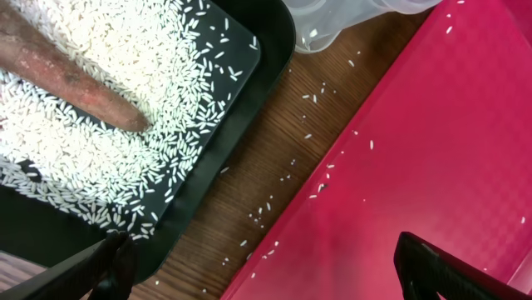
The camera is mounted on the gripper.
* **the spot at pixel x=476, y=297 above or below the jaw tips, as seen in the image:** below
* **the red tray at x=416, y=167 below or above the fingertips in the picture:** above
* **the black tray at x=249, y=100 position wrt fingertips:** left: 10 mm / up: 24 mm / forward: 102 mm
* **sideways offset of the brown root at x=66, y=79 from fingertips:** left: 106 mm
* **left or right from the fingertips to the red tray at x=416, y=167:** right
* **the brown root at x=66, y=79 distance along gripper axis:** 74 mm
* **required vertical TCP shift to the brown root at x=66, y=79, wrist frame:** up: 44 mm
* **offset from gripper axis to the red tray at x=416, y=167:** right: 135 mm / down: 47 mm
